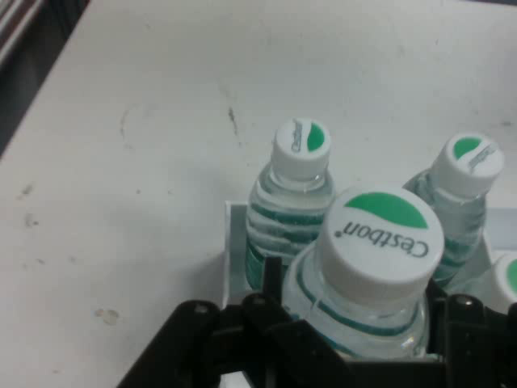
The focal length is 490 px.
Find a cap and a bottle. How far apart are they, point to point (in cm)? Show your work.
Cap: pixel (300, 153), depth ≈ 26.9 cm
Bottle: pixel (292, 196), depth ≈ 29.6 cm
Offset in the image plane ≈ 2.4 cm
Depth offset = 29.6 - 26.9 = 2.7 cm
Total distance = sqrt(offset in the image plane^2 + depth offset^2) = sqrt(2.4^2 + 2.7^2) = 3.6 cm
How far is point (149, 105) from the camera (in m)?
0.558
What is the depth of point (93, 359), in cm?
38.9
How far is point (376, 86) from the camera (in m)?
0.595
